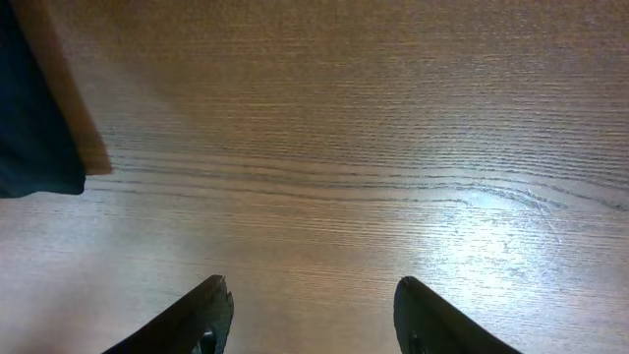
Q: how much to nudge the hand left or right for the black fabric near (40, 162)
A: 0.20 metres left
Q: Report the depth value at the black fabric near (40, 162).
A: 0.23 metres
